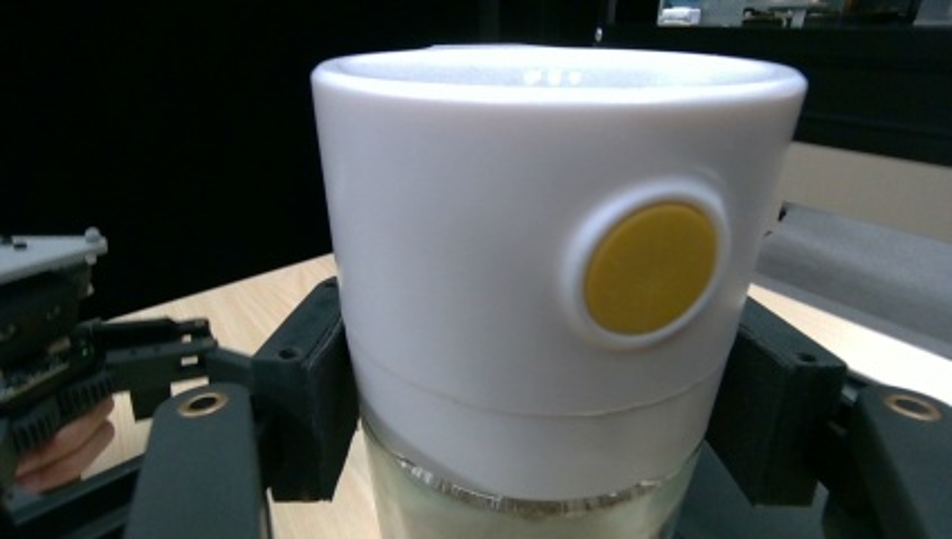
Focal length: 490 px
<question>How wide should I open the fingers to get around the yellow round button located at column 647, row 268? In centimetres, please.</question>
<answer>1.6 cm</answer>
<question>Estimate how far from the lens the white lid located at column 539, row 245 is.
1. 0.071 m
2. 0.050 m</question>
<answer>2</answer>
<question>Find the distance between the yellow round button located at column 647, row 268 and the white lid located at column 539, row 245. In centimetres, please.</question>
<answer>1.2 cm</answer>
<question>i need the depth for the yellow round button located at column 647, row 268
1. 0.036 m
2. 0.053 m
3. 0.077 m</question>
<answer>2</answer>
